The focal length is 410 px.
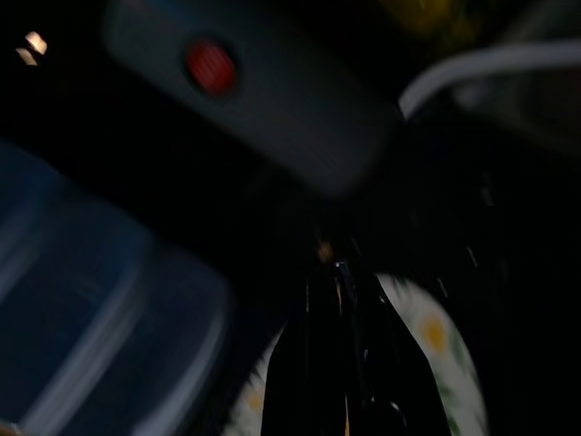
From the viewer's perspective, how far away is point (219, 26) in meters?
0.297

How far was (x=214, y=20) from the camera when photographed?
0.296 m

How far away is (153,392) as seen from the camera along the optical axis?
0.368 m

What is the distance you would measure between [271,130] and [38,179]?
24.0cm

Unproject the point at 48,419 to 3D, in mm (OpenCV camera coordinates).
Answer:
(-198, 165, 335)

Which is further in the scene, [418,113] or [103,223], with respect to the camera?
[103,223]

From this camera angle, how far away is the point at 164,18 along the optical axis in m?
0.294

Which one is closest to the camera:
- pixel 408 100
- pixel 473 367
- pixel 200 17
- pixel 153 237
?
pixel 473 367

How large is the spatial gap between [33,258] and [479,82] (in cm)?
40.1

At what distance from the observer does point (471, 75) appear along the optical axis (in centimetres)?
32.9

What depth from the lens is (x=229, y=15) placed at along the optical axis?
0.297 meters

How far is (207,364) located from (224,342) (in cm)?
2.6

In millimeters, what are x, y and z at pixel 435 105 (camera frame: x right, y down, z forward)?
(119, -93, 329)

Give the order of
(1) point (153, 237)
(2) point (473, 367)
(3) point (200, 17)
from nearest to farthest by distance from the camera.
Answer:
(2) point (473, 367) < (3) point (200, 17) < (1) point (153, 237)

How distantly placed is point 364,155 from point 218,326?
22.0 centimetres

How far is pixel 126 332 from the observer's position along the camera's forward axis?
360mm

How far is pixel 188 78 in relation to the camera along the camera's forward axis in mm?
314

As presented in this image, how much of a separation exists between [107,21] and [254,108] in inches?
4.82

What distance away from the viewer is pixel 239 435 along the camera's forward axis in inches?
11.01

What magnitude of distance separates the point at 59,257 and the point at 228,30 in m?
0.242

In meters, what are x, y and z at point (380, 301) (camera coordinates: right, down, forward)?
(0.018, 0.017, 0.081)

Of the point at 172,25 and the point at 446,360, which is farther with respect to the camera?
the point at 172,25

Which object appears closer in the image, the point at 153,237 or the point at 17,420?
the point at 17,420
